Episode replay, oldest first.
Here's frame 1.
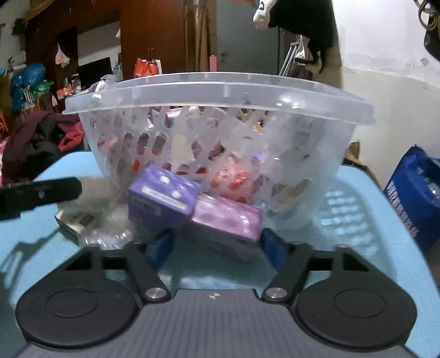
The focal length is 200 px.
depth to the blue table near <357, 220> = 19 cm
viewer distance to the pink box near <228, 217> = 14 cm
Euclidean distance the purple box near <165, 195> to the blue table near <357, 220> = 21 cm
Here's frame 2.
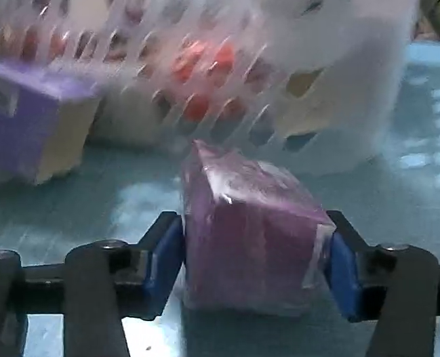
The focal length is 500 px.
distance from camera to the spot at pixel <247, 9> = 18 cm
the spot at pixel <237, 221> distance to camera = 12 cm
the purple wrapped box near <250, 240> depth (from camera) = 12 cm
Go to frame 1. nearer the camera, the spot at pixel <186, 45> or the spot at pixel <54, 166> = The spot at pixel <54, 166>
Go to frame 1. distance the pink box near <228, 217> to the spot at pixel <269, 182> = 4 cm
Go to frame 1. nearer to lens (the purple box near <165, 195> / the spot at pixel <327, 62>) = The purple box near <165, 195>
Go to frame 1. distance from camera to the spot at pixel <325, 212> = 21 cm
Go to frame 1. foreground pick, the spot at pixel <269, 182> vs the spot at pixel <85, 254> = The spot at pixel <85, 254>
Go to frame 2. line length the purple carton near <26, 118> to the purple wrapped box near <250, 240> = 12 cm
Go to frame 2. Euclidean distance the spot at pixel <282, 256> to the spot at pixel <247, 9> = 10 cm
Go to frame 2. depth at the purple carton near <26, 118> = 19 cm
